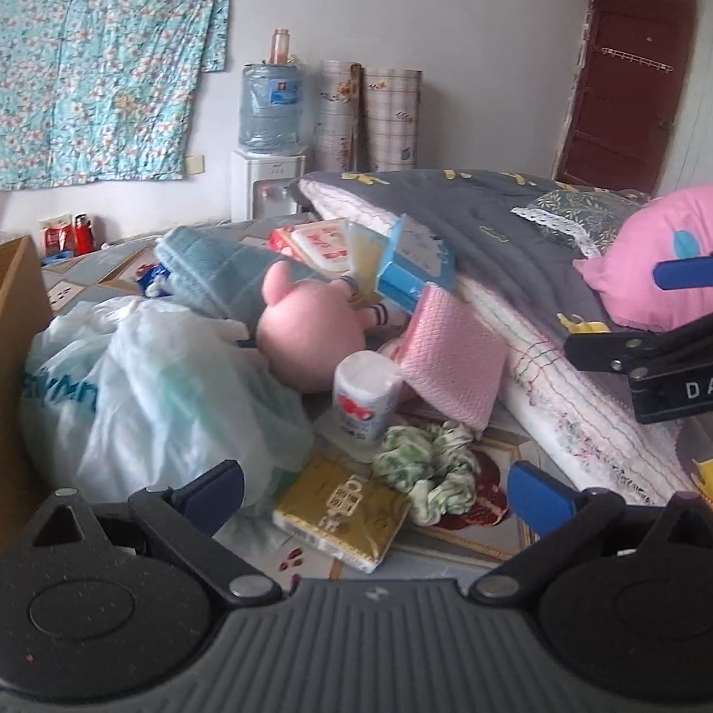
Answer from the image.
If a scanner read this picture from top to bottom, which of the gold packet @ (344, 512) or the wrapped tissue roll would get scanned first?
The wrapped tissue roll.
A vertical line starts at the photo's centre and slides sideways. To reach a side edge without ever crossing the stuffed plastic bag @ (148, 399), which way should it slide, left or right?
Right.
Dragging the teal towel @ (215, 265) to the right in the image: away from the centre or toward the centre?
Toward the centre.
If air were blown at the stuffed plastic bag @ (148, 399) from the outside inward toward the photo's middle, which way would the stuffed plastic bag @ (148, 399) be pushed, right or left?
Right.
